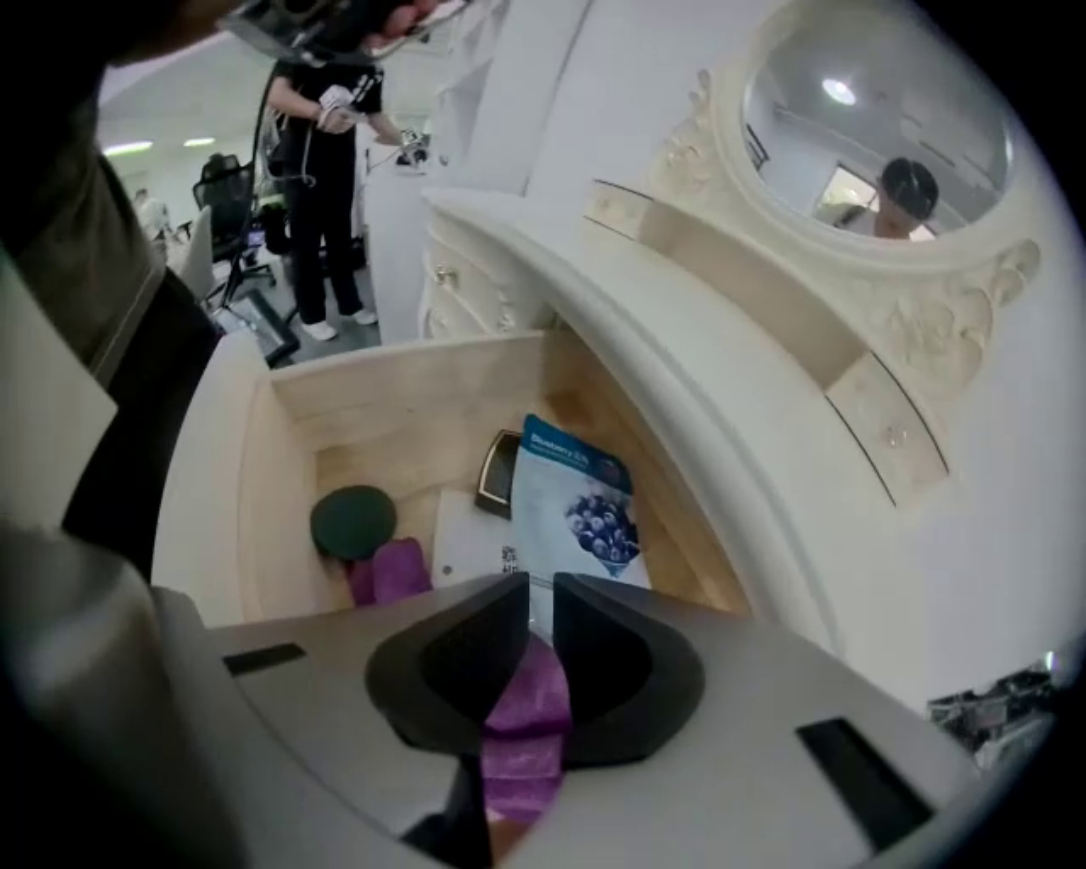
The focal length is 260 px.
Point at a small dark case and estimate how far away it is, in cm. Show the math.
Location: (496, 474)
Edge pixels: (491, 513), (503, 430)
Size in pixels = √((503 − 491)² + (513 − 430)²) = 84 px
Actual size ≈ 6.1 cm
Distance from the camera = focal length × actual size / size in pixels = 260 × 6.1 / 84 = 18.9 cm
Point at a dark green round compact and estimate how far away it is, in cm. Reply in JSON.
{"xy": [353, 521], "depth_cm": 14.4}
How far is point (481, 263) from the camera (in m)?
0.251
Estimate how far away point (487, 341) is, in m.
0.173
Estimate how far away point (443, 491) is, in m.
0.182
